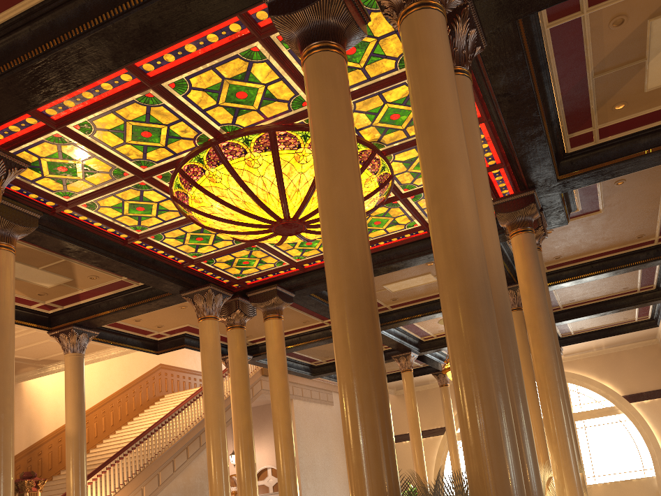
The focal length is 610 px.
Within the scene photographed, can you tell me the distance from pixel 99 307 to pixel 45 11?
284 inches

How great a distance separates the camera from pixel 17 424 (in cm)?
1624

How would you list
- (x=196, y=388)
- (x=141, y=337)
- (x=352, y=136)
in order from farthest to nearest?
(x=196, y=388), (x=141, y=337), (x=352, y=136)

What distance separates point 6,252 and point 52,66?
2785 millimetres

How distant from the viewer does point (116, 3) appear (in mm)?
5416

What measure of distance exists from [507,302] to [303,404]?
61.3 ft

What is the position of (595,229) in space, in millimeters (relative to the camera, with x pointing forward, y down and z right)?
(11259, -372, 4967)

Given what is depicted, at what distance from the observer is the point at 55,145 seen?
735 centimetres

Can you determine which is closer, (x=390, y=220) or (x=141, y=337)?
(x=390, y=220)

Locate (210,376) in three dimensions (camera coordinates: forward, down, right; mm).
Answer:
(10475, 2201, -2049)

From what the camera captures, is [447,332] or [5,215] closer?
[447,332]

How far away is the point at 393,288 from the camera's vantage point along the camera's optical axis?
13.1m

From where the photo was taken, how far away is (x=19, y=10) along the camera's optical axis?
5.63 metres

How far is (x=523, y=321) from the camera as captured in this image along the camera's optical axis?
41.3ft

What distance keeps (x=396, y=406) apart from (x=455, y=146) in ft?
77.2

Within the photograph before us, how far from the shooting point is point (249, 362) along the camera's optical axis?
16555mm

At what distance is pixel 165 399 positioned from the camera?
20.7 m

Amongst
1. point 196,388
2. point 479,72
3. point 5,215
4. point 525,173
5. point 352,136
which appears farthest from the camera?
point 196,388

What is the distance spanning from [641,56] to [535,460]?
486cm

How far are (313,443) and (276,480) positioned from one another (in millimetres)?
1995

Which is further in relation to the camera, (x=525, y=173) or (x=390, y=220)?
(x=390, y=220)

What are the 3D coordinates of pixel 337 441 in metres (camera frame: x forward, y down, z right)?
(24.01, 7.86, 0.33)

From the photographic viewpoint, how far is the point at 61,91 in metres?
6.12
